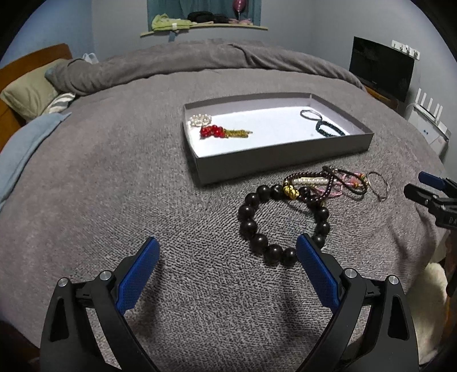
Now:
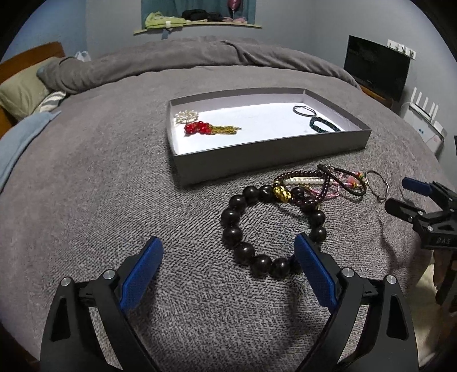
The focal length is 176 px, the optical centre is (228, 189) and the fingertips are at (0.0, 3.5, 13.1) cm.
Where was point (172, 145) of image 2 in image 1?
[191, 147]
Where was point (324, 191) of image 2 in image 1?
[328, 190]
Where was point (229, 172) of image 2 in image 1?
[243, 173]
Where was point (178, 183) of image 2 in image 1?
[196, 182]
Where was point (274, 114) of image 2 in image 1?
[282, 118]
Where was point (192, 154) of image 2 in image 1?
[211, 157]
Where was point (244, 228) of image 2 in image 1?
[258, 222]
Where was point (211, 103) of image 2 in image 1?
[223, 107]
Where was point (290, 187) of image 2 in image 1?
[297, 186]
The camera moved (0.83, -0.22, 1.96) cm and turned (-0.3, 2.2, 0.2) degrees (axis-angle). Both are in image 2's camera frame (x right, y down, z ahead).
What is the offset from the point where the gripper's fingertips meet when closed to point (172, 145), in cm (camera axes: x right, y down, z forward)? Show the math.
Same point in image 1: (191, 147)
Lens distortion: too large to triangulate
Depth ≈ 16.5 cm
Right of the camera ≈ -5.6 cm
Down from the camera ≈ -4.4 cm
Offset = (right, down, depth) − fingertips = (-5.6, -4.4, 16.5) − (0.0, 3.5, 13.1) = (-5.6, -7.9, 3.4) cm
Is that point where the fingertips would close? no
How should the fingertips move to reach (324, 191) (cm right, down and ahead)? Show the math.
Same point in image 1: (328, 190)
Lens distortion: too large to triangulate
Depth ≈ 14.7 cm
Right of the camera ≈ 8.9 cm
Down from the camera ≈ 0.2 cm
Offset = (right, down, depth) − fingertips = (8.9, 0.2, 14.7) − (0.0, 3.5, 13.1) = (8.9, -3.3, 1.6) cm
Is that point where the fingertips would close? no
